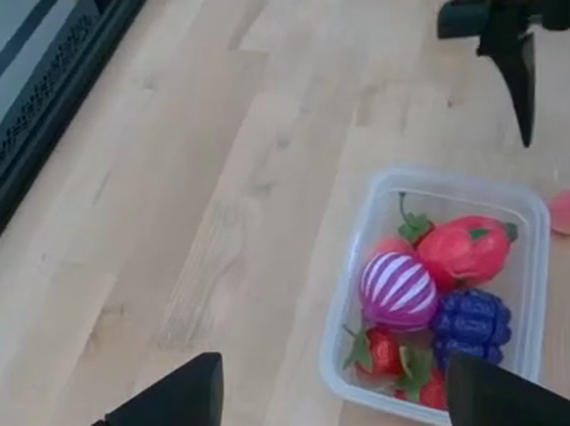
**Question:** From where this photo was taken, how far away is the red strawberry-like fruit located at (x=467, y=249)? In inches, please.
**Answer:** Approximately 13.4 inches.

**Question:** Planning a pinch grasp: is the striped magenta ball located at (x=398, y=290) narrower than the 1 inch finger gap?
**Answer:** No.

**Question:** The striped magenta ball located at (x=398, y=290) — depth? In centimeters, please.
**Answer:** Approximately 32.4 centimeters.

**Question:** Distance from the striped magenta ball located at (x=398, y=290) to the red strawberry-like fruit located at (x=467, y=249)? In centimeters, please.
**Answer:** Approximately 5.7 centimeters.

